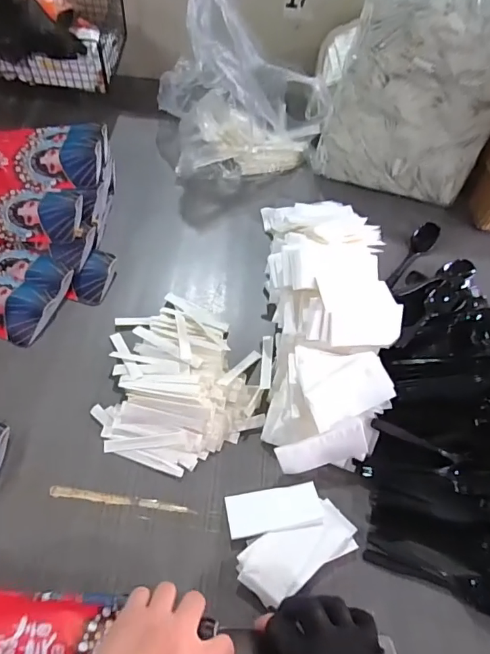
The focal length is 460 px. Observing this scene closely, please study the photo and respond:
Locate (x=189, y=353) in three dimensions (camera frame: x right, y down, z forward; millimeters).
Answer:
(-65, 31, 518)

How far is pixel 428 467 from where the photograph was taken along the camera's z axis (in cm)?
49.4

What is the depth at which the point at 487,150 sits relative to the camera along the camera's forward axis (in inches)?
28.71

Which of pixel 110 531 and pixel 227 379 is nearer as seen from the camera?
pixel 110 531

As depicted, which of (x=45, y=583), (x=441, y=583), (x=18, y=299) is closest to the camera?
(x=45, y=583)

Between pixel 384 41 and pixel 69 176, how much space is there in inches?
17.85

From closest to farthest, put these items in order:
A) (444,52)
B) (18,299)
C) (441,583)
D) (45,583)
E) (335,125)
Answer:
(45,583), (441,583), (18,299), (444,52), (335,125)

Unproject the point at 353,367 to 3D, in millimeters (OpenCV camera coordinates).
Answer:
(116, 45, 499)

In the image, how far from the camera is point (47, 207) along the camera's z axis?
599mm

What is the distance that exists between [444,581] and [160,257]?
1.706 feet

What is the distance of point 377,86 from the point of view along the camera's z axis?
67.1cm

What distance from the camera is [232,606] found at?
41.9 cm

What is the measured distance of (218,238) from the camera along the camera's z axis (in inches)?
26.84

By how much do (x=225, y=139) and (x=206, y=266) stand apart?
0.777 feet

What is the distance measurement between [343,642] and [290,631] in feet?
0.143

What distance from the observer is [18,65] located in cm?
69.9

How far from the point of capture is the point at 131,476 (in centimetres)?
47.3

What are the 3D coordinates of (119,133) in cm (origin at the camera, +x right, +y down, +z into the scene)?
(-21.1, -32.0, 77.5)

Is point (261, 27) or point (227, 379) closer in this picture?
point (227, 379)

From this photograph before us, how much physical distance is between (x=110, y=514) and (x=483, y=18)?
73.1 cm

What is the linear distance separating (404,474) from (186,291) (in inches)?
14.01

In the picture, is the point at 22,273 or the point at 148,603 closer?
the point at 148,603

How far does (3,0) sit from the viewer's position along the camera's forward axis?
70.6cm
